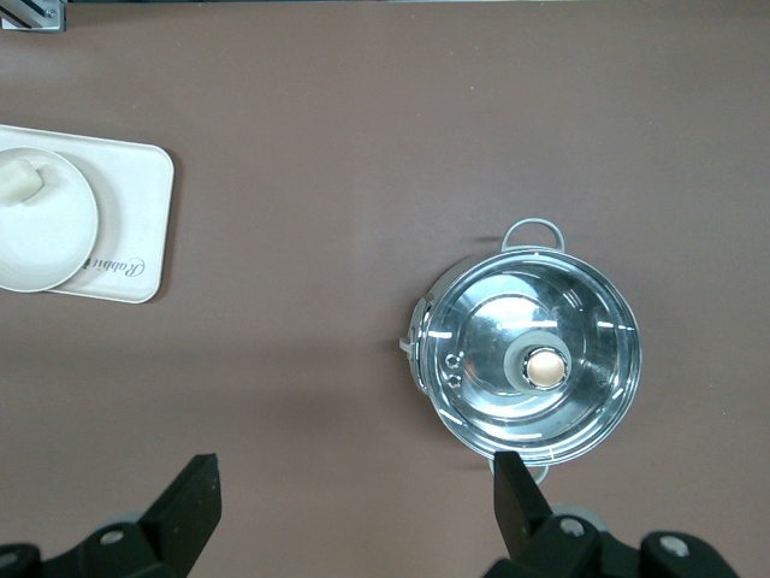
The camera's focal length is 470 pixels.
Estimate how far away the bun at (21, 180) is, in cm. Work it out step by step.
Actual span ~ 5.6 cm
Opposite edges: (21, 160), (21, 201)
Apparent span = 201 - 160 = 41 px
Depth = focal length * actual span / apparent span = 470 * 5.6 / 41 = 64.2 cm
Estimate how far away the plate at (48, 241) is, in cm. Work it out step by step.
Actual span ~ 19.2 cm
Opposite edges: (49, 151), (49, 289)
Apparent span = 289 - 151 = 138 px
Depth = focal length * actual span / apparent span = 470 * 19.2 / 138 = 65.4 cm
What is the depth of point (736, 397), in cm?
63.3
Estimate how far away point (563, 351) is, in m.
0.468
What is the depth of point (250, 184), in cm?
64.0
